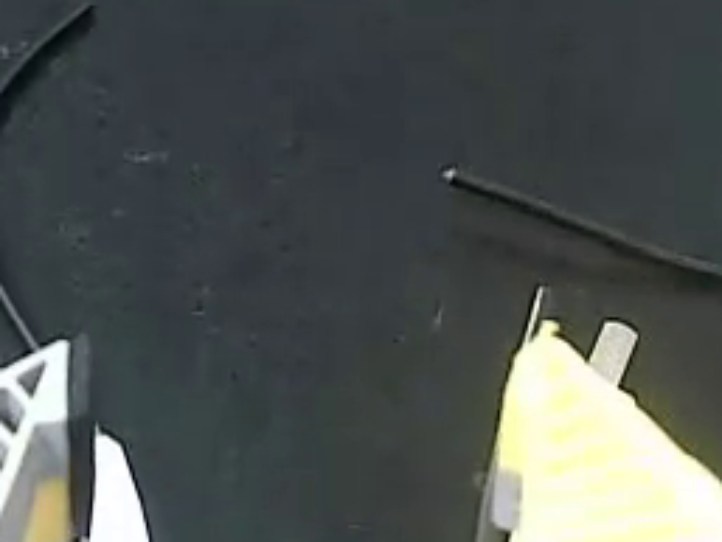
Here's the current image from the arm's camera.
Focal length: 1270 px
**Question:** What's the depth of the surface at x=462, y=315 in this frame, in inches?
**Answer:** approx. 10.3 in

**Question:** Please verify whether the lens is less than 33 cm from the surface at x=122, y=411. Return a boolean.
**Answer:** true

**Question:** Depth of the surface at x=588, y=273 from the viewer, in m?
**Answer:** approx. 0.273 m

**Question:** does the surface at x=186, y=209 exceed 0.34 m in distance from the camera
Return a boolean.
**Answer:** false

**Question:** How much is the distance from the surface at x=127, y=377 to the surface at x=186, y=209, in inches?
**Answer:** approx. 1.6 in

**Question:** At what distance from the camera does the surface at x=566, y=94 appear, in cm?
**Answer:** approx. 29.8 cm

